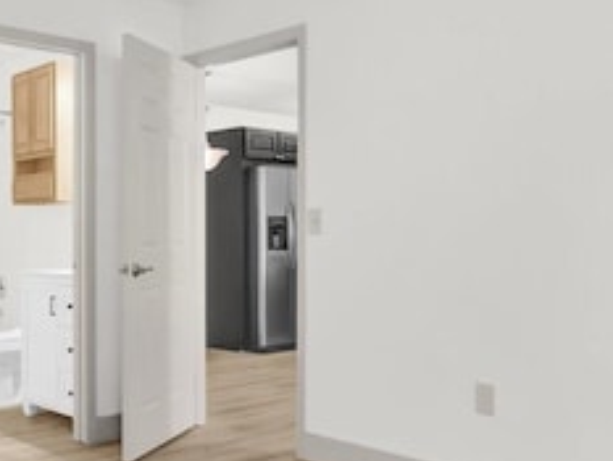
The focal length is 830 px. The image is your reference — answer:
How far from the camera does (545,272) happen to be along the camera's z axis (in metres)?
3.25

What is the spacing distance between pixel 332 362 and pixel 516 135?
132cm

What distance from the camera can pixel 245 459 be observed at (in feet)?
13.0

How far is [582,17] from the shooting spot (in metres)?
3.18

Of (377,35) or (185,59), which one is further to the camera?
(185,59)

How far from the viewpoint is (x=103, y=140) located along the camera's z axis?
4260 mm

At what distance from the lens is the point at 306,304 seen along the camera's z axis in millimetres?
4014

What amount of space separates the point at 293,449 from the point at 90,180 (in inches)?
67.4

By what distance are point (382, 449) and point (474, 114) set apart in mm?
1480

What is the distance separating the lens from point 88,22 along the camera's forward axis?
13.8 feet

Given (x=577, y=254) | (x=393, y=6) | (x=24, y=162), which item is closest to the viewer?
(x=577, y=254)

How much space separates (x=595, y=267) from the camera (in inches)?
123

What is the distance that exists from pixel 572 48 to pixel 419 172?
77cm

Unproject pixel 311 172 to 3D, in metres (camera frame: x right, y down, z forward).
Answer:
(0.01, -0.27, 4.01)

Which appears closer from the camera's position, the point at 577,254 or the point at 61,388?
the point at 577,254

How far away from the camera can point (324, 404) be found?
12.9ft

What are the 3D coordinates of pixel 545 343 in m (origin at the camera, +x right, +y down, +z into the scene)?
(0.86, 0.42, 3.24)

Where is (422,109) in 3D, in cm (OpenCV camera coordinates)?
(47, -51, 363)

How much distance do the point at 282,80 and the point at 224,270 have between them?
197 centimetres

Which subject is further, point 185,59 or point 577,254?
point 185,59

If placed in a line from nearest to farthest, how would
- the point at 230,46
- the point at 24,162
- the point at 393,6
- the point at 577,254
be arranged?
the point at 577,254
the point at 393,6
the point at 230,46
the point at 24,162

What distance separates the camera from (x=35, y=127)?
5.09 metres

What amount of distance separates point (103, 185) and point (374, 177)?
1.43 meters
